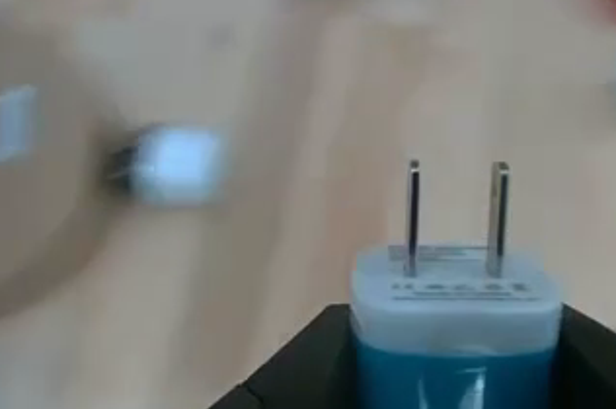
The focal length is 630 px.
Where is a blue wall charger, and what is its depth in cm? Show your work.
Pixel: (459, 382)
Endpoints: (355, 343), (556, 343)
Span in the image = 556 - 355 = 201 px
Physical span ~ 2.7 cm
Depth = focal length * physical span / span in the image = 630 * 2.7 / 201 = 8.5 cm
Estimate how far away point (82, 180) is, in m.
0.261
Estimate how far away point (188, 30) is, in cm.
33.0
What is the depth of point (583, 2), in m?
0.358
